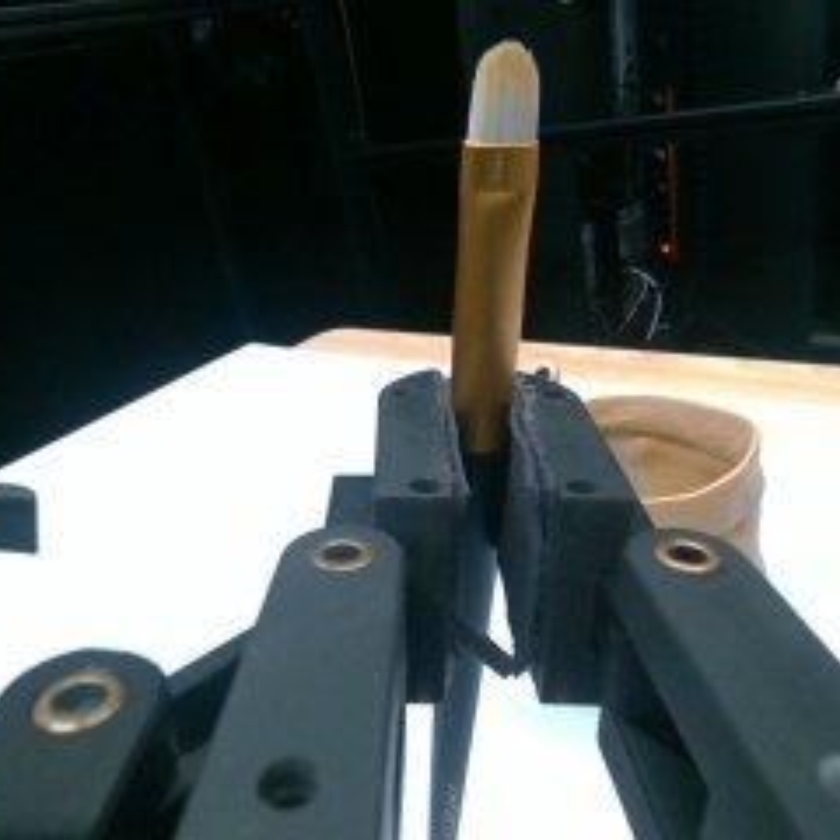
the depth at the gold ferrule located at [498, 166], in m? 0.091 m
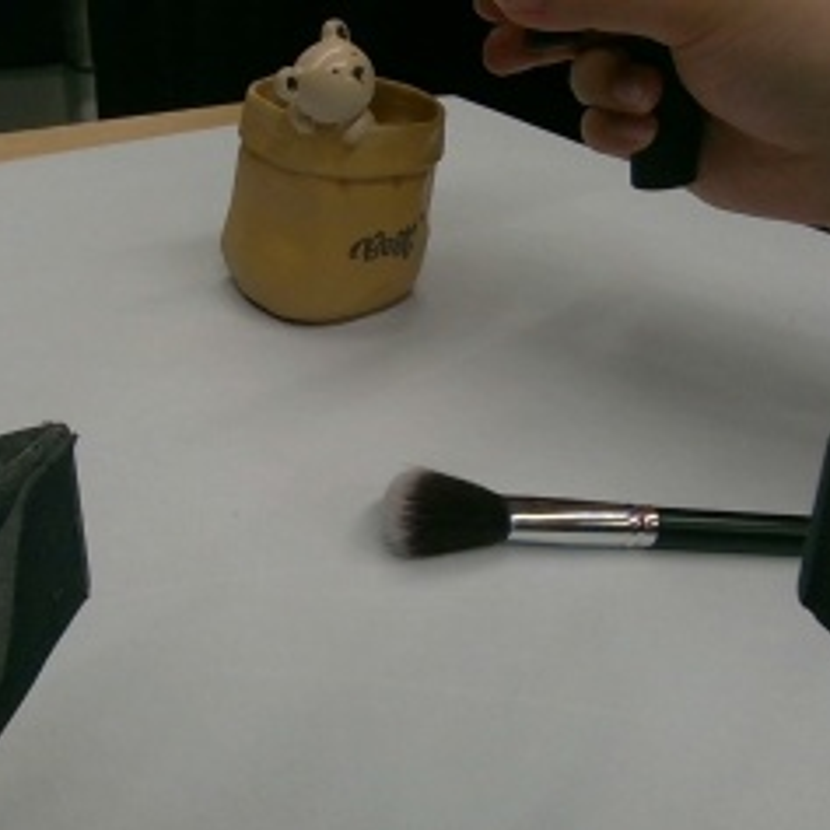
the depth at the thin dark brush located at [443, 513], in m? 0.208 m
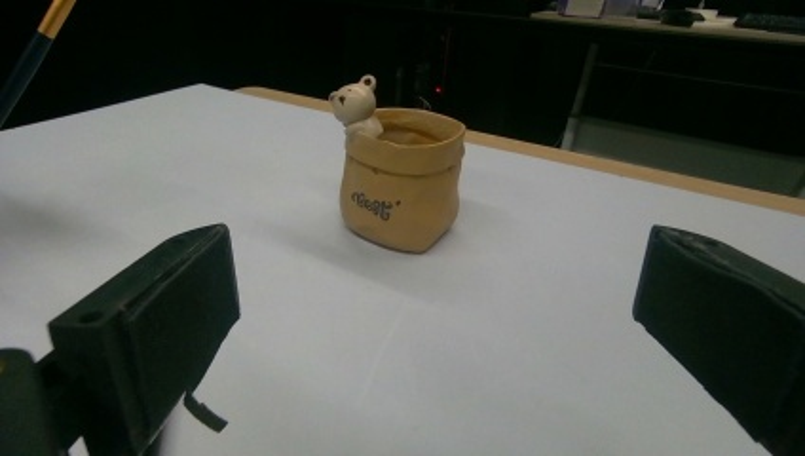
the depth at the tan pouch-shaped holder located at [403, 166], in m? 0.244 m
